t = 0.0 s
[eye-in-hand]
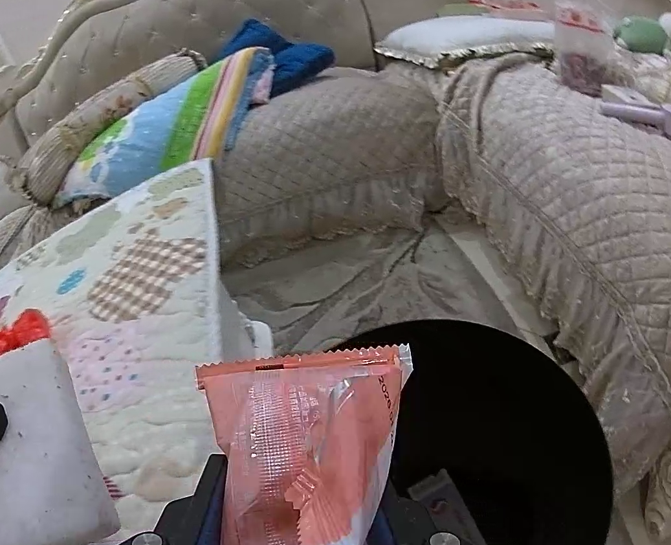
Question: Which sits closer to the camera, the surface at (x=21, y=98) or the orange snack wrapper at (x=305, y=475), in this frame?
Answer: Should be the orange snack wrapper at (x=305, y=475).

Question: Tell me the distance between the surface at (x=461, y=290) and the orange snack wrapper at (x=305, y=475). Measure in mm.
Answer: approx 892 millimetres

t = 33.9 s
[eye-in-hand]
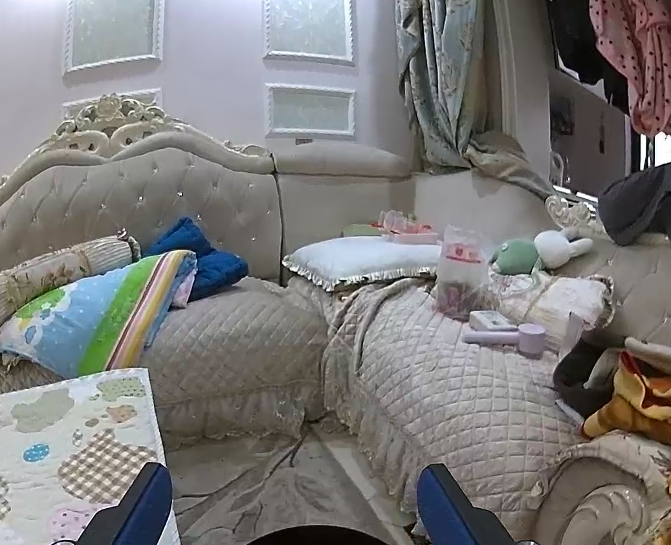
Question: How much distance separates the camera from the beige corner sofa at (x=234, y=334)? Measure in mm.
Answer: Depth: 1139 millimetres.

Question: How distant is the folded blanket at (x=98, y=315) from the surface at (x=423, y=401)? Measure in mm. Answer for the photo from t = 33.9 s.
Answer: Close to 892 millimetres.

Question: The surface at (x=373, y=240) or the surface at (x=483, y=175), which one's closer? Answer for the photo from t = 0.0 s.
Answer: Pretty sure it's the surface at (x=483, y=175).

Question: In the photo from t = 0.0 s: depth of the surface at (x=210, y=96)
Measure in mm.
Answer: The surface at (x=210, y=96) sits about 963 millimetres away.

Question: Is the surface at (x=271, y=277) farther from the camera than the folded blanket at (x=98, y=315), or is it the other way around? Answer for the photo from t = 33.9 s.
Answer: The surface at (x=271, y=277), by depth.

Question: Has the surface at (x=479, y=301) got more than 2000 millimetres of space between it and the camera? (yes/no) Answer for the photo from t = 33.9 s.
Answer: No

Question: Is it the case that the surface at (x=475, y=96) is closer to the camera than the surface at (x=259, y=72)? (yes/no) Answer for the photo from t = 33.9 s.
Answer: Yes

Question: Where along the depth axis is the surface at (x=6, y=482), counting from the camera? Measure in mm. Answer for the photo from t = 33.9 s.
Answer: Roughly 309 millimetres from the viewpoint.

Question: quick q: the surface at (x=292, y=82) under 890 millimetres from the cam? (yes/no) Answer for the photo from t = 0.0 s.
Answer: No

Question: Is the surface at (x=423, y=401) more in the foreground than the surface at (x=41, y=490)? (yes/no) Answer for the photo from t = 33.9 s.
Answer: No

